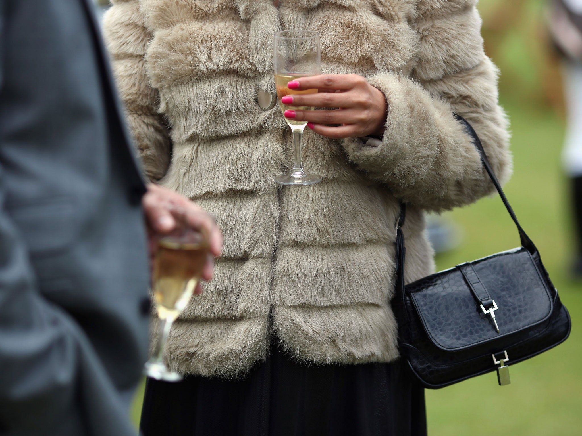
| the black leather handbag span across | 24 cm |
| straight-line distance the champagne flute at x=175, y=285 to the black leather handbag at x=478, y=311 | 56 cm |
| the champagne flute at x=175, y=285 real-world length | 18 cm |
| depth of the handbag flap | 146 cm |
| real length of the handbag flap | 19 cm |
